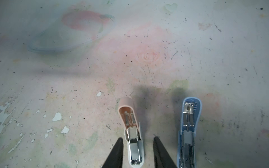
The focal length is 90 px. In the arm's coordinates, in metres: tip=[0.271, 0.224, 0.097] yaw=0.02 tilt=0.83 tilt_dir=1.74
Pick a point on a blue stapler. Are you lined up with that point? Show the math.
Blue stapler: at (190, 113)
Going straight down, the gripper lands at: (143, 134)
Error right in the picture: about 0.082 m
Error up in the picture: about 0.031 m
Picture right, in the arm's axes = (cos(yaw), sin(yaw)) = (cos(0.02), sin(0.02)) = (1.000, 0.020)
Picture up, in the arm's axes = (-sin(yaw), cos(yaw)) = (-0.020, 1.000)
Move = error right * picture right + error up * picture up = 0.082 * (1.000, 0.020) + 0.031 * (-0.020, 1.000) = (0.081, 0.033) m
Target = tip + move = (0.271, 0.224) + (0.081, 0.033) = (0.352, 0.257) m
Length of the move = sqrt(0.081^2 + 0.033^2) = 0.087 m
Lined up (within 0.02 m)? 0.087 >= 0.02, so no
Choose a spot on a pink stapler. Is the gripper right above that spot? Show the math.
Pink stapler: at (128, 113)
Going straight down, the gripper lands at: (143, 134)
Error right in the picture: about -0.015 m
Error up in the picture: about 0.029 m
Picture right, in the arm's axes = (cos(yaw), sin(yaw)) = (cos(0.02), sin(0.02)) = (1.000, 0.020)
Picture up, in the arm's axes = (-sin(yaw), cos(yaw)) = (-0.020, 1.000)
Move = error right * picture right + error up * picture up = -0.015 * (1.000, 0.020) + 0.029 * (-0.020, 1.000) = (-0.016, 0.029) m
Target = tip + move = (0.271, 0.224) + (-0.016, 0.029) = (0.255, 0.253) m
Length of the move = sqrt((-0.016)^2 + 0.029^2) = 0.033 m
Lined up (within 0.02 m)? 0.033 >= 0.02, so no
